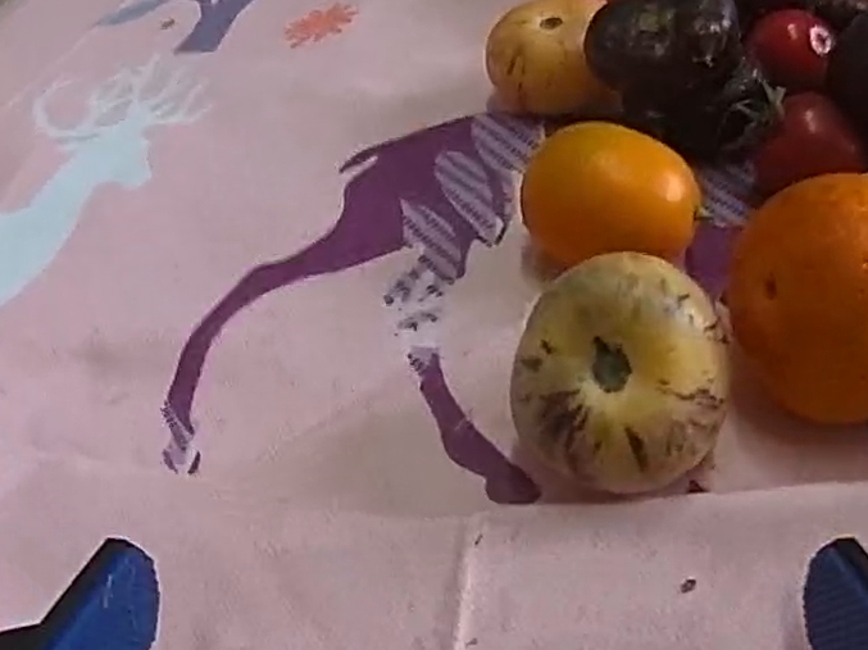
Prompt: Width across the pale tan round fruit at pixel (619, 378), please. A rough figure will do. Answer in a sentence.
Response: The width across the pale tan round fruit at pixel (619, 378) works out to 4 cm.

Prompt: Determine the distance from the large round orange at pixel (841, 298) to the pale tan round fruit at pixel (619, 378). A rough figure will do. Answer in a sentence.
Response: The real-world distance between the large round orange at pixel (841, 298) and the pale tan round fruit at pixel (619, 378) is approximately 4 cm.

